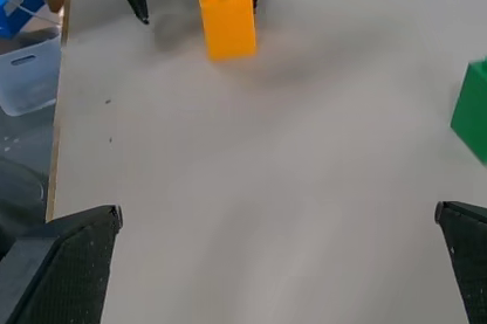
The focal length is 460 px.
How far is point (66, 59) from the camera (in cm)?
31.7
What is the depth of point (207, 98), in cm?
27.8
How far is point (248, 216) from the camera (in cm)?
20.8
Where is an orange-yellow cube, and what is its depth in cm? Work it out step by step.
Location: (226, 4)
Endpoints: (203, 20), (253, 12)
Size in the image = √((253 - 203)² + (20 - 12)²) = 51 px
True size ≈ 3.0 cm
Distance = focal length · true size / size in the image = 460 · 3.0 / 51 = 27.1 cm
